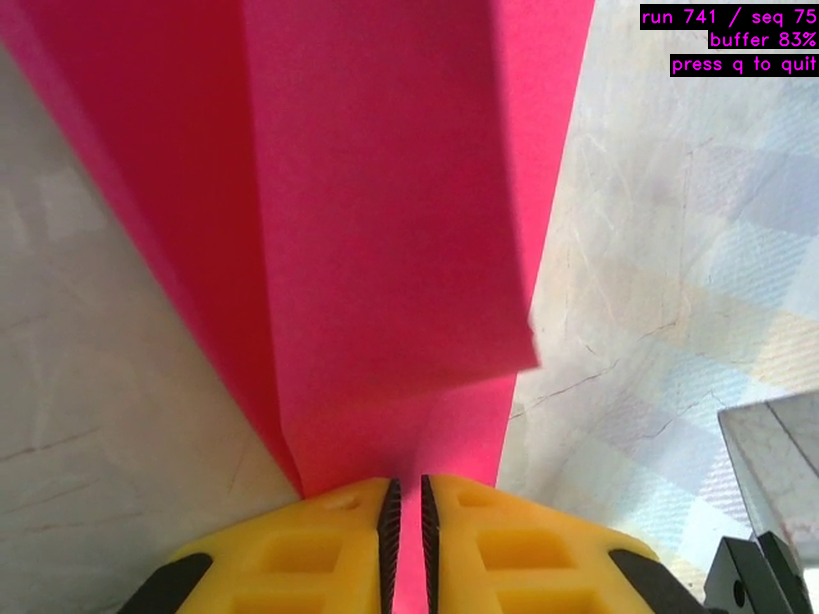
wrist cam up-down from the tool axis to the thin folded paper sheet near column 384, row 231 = 2.0 inches up.
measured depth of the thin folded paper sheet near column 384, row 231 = 2.7 inches.
